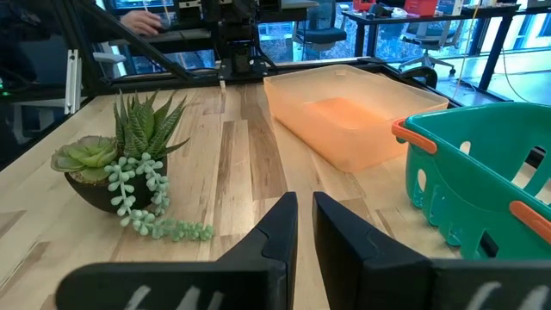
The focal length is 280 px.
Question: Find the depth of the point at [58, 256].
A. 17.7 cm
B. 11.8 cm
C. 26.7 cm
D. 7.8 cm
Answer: C

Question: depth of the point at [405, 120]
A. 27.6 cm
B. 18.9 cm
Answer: A

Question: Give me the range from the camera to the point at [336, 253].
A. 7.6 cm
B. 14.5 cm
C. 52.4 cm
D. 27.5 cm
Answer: A

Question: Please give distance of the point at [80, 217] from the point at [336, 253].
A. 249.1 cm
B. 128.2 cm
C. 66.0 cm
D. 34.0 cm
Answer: D

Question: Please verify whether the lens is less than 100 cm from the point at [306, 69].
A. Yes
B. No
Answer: A

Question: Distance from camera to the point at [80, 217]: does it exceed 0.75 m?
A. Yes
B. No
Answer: B

